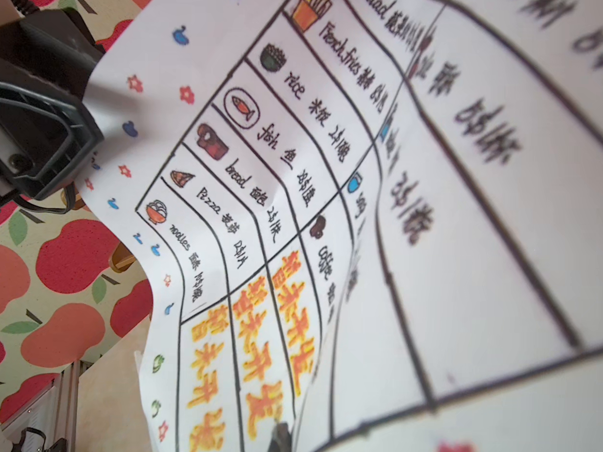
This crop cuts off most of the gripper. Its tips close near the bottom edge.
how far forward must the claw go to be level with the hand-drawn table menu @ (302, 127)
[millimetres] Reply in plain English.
Estimated 97 millimeters.

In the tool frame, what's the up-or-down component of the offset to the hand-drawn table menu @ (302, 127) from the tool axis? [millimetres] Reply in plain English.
Should be 70 millimeters up.

